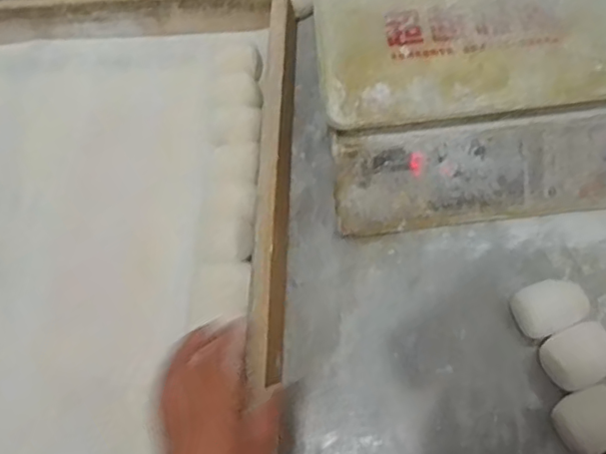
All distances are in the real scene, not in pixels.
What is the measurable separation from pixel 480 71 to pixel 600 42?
5.14 inches

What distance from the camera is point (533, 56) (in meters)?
0.586

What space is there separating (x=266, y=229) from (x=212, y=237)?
0.087 meters

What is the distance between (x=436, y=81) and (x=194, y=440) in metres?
0.395

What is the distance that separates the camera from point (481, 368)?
55.8cm

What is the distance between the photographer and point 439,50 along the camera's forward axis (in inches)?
23.94

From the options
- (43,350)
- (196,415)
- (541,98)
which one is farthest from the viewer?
(43,350)

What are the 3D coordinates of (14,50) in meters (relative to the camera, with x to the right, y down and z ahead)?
(-0.372, -0.231, 0.794)

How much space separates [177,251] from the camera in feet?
2.089

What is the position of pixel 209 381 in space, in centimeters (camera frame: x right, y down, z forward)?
(-6.5, 10.9, 44.2)

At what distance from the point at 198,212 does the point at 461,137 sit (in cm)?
28.6

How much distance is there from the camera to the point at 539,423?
53.1 cm

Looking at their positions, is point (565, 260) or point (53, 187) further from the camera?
point (53, 187)

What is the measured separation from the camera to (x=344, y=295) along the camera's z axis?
24.06 inches

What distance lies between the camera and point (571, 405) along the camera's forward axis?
1.721 feet

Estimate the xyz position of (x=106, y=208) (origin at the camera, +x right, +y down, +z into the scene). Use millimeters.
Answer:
(-211, -22, 668)

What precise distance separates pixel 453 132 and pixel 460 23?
129 mm

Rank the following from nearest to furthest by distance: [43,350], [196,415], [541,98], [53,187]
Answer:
[196,415] < [541,98] < [43,350] < [53,187]

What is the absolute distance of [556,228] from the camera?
0.599 m

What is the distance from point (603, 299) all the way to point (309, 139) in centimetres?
35.6

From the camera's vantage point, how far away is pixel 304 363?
593mm

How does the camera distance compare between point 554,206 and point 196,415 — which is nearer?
point 196,415
